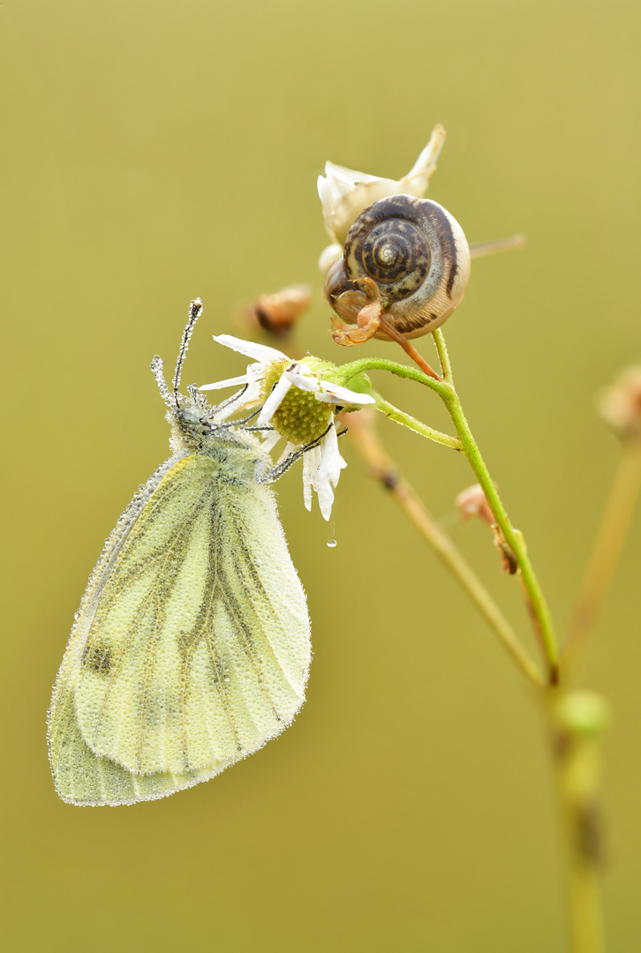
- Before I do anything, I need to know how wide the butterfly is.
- Roughly 0.7 in.
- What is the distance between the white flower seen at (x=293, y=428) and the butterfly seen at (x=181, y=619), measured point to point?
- Roughly 0.8 in.
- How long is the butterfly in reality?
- Roughly 1.5 in.
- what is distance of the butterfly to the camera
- Roughly 2.9 in.
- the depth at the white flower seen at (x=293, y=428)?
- Roughly 2.5 in.
